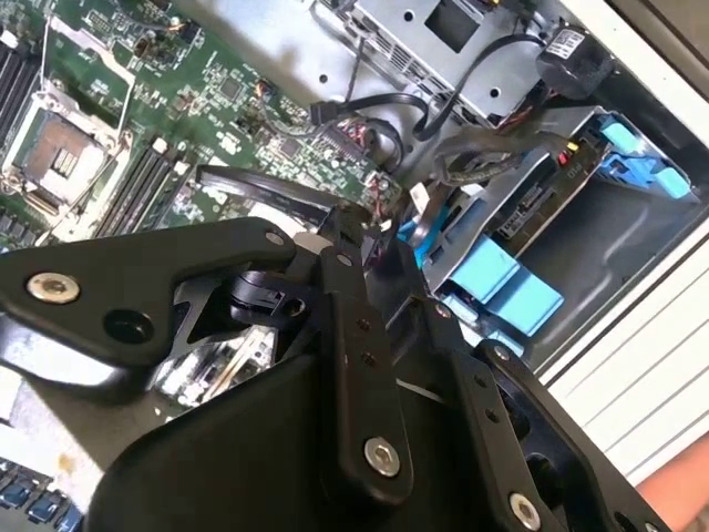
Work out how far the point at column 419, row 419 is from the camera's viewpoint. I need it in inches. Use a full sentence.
The point at column 419, row 419 sits 3.3 in from the camera.
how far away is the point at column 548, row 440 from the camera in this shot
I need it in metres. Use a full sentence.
In this image, the depth of the point at column 548, row 440 is roughly 0.094 m.
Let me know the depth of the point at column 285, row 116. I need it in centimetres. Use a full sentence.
The range from the camera to the point at column 285, row 116 is 31.9 cm.
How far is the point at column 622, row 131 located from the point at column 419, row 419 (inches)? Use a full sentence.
The actual distance between the point at column 622, row 131 and the point at column 419, row 419 is close to 6.5 in.
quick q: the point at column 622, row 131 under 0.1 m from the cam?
nope
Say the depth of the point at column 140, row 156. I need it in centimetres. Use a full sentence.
Seen from the camera, the point at column 140, row 156 lies at a depth of 32.3 cm.
